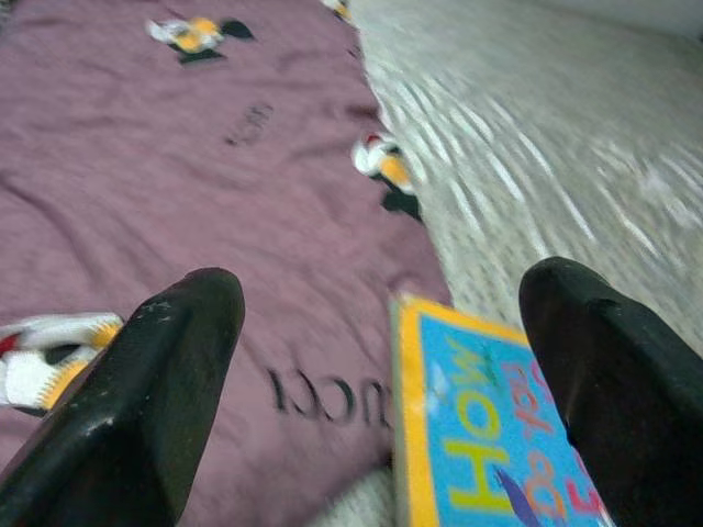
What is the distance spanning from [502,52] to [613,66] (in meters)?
0.313

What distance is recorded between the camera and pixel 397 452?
24.1 centimetres

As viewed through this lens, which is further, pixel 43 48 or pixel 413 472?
pixel 43 48

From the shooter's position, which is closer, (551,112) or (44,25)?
(44,25)

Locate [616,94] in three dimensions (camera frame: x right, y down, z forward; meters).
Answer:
(0.508, -0.326, 0.862)

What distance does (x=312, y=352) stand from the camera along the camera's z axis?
23.7cm

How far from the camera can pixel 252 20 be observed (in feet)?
2.115

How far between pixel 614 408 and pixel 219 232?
31.8cm

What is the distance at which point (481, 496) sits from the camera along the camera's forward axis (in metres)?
0.238

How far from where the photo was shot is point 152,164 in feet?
1.258

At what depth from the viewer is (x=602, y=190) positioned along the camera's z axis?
0.581 m

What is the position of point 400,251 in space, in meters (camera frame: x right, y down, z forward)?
(0.038, -0.009, 0.371)

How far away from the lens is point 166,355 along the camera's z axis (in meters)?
0.064

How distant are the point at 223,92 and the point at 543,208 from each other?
1.267 feet

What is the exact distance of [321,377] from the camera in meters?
0.230

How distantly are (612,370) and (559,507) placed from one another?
236 mm

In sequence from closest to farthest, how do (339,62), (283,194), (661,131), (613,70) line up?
(283,194) → (339,62) → (661,131) → (613,70)
